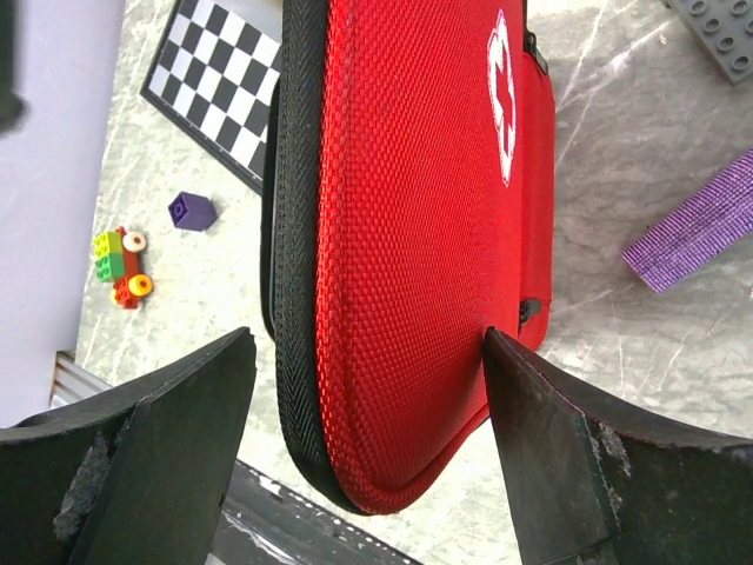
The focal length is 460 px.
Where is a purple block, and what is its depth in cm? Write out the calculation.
Pixel: (191, 211)
Edges: (189, 230), (196, 194)
Size in the image = √((196 − 189)² + (230 − 194)²) = 37 px
Actual size ≈ 4.4 cm
Depth = focal length × actual size / size in the image = 460 × 4.4 / 37 = 54.7 cm
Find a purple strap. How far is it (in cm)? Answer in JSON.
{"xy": [694, 236], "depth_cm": 28.1}
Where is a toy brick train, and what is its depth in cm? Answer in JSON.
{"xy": [124, 265], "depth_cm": 63.3}
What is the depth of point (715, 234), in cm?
27.7
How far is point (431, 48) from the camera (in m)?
0.124
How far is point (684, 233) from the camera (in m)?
0.284
